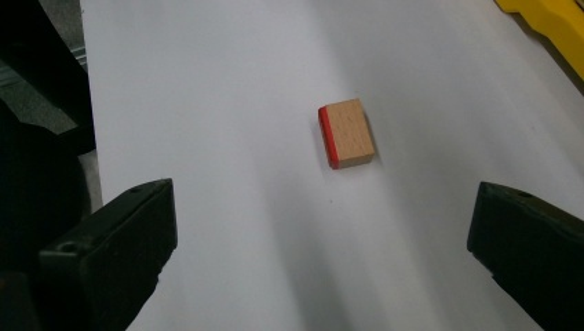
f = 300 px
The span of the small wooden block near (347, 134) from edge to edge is 1.0 inches.
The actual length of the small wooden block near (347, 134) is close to 1.5 inches.
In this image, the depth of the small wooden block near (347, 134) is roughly 6.6 inches.
